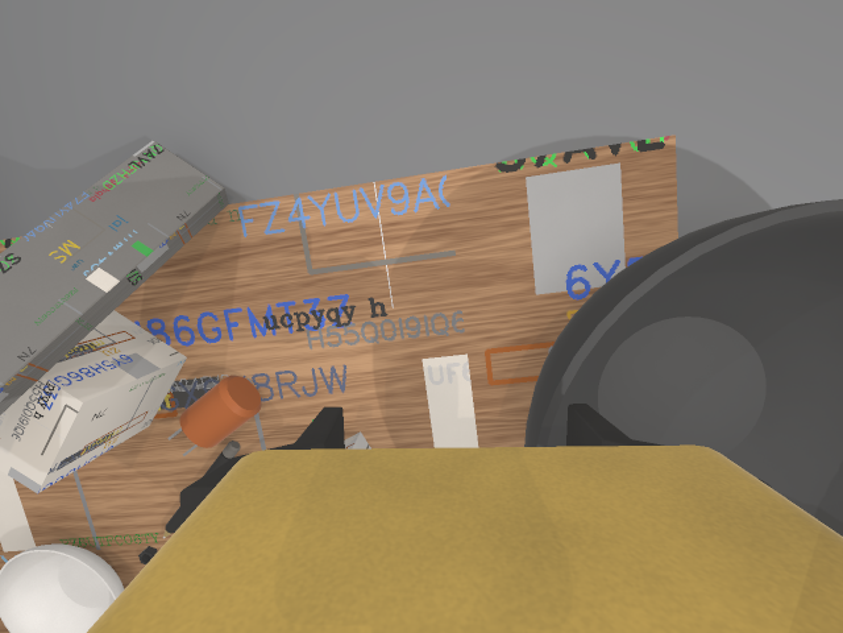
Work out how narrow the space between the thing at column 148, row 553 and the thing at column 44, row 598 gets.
1.3 centimetres

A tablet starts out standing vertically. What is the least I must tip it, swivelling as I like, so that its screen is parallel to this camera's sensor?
78°

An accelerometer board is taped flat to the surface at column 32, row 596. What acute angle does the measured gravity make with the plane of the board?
52°

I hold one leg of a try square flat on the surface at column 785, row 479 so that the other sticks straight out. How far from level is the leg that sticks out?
45°

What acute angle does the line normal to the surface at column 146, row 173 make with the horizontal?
53°

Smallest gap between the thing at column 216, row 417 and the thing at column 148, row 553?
8.8 centimetres

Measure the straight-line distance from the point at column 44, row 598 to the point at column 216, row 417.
21.2 centimetres

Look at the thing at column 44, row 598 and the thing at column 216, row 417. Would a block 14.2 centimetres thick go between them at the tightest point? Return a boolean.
false

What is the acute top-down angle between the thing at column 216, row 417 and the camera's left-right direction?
38°

